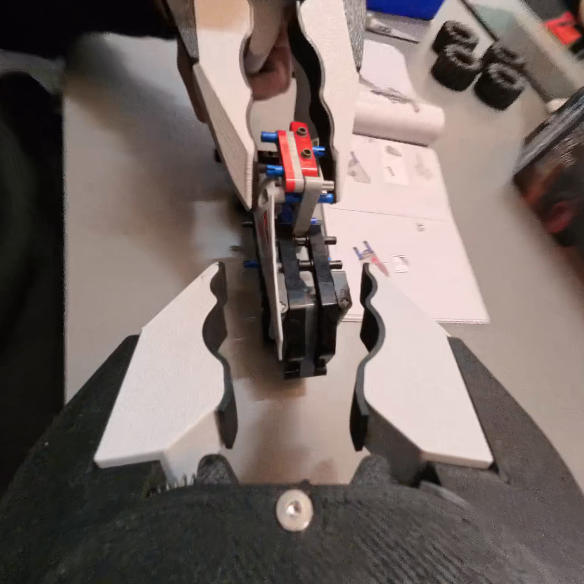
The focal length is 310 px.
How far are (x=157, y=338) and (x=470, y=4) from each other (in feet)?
2.488

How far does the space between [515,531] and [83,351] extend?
0.653ft

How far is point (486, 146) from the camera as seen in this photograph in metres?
0.358

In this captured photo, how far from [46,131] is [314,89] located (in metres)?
0.265

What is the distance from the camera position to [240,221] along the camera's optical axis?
0.238 meters

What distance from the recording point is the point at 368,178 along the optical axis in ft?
0.941

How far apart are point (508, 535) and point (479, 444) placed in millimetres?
16

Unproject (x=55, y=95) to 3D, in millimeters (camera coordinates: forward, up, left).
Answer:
(299, 187, 225)

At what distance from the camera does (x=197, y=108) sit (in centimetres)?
18.3

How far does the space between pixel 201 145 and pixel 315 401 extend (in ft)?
0.724

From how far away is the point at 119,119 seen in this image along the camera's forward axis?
253 millimetres

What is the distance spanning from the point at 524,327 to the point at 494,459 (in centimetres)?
24.5

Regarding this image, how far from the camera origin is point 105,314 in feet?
0.616

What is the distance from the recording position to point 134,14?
0.734 ft

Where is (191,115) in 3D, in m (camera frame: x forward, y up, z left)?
(0.273, 0.154, 0.087)

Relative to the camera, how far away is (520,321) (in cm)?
25.6

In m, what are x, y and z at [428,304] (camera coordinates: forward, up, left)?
(0.243, -0.010, -0.106)

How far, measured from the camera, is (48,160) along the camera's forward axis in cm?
27.2
